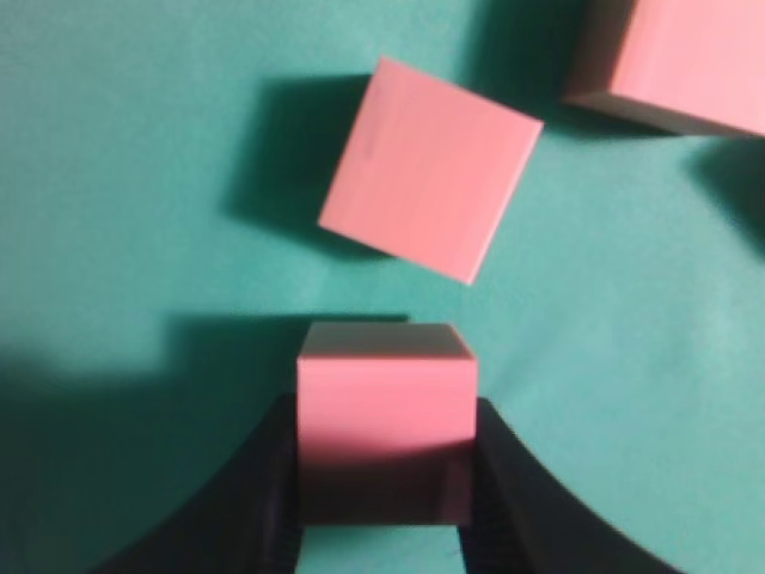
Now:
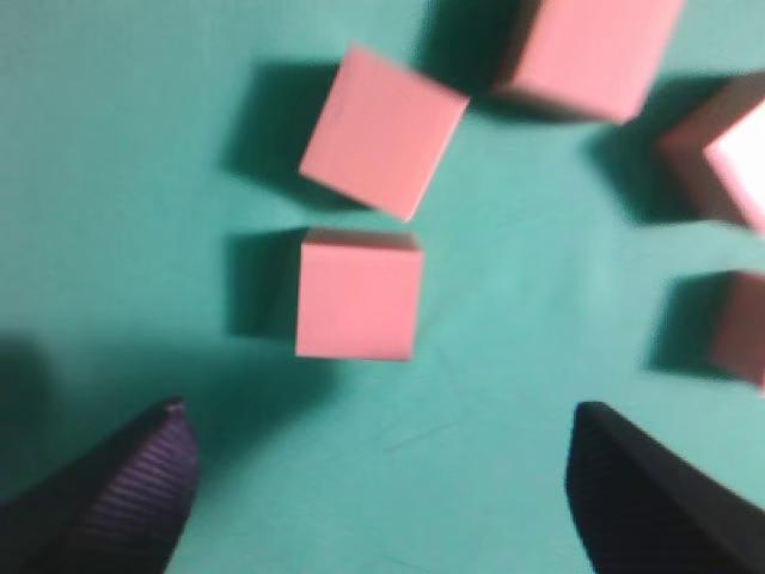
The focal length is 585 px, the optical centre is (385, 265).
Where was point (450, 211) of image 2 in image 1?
[517, 256]
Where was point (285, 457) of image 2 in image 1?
[318, 564]
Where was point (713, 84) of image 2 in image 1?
out of view
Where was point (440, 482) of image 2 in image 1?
out of view
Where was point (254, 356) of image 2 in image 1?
hidden
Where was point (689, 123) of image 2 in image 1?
out of view
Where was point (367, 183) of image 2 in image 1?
[412, 238]
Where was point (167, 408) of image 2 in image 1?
on the gripper
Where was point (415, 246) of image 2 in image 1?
moved
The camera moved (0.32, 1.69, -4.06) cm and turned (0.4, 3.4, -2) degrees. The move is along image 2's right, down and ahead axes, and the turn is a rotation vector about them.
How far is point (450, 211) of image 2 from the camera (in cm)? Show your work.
Same point in image 1: (517, 256)
Lens distortion: small
Corrected for the turn = (517, 256) rotated by (-0.4, -3.4, 2) degrees = (481, 264)
Parallax in y = 264 - 211 = 53 px
Pixels from centre = 264 - 265 = -1 px
Depth = (focal length * move down - pixels from centre * move ahead) / parallax = (585 * 1.69 - (-1) * (-4.06)) / 53 = (988.65 - 4.06) / 53 = 984.59 / 53 = 18.6 cm
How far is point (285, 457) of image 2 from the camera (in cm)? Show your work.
Same point in image 1: (318, 564)
Lens distortion: small
Corrected for the turn = (318, 564) rotated by (-0.4, -3.4, 2) degrees = (272, 569)
Parallax in y = 569 - 457 = 112 px
Pixels from centre = 569 - 265 = 304 px
Depth = (focal length * move down - pixels from centre * move ahead) / parallax = (585 * 1.69 - 304 * (-4.06)) / 112 = (988.65 - (-1234.24)) / 112 = 2222.89 / 112 = 19.8 cm
